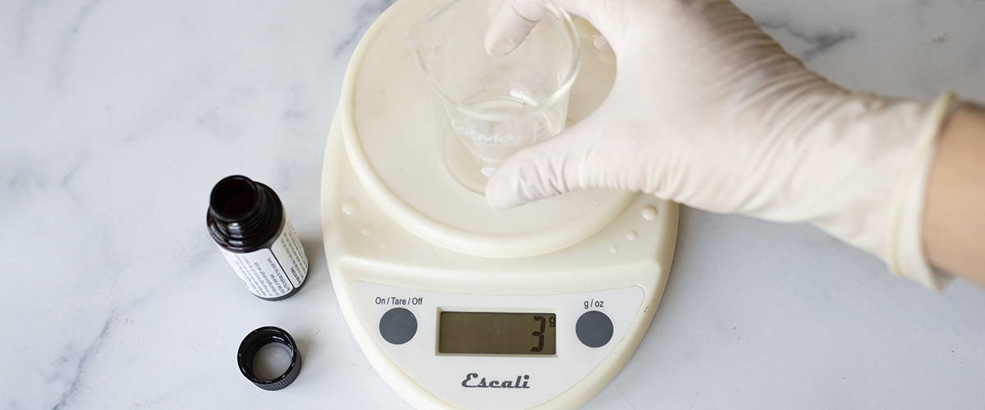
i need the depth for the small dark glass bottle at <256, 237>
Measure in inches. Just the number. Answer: 11.5
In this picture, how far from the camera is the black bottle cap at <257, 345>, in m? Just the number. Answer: 0.326
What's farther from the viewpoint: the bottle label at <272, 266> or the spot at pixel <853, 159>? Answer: bottle label at <272, 266>
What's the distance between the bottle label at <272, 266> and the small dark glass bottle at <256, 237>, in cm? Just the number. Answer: 2.3
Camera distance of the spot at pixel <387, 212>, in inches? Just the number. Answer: 13.3
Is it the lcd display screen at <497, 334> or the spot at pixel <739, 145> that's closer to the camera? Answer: spot at pixel <739, 145>
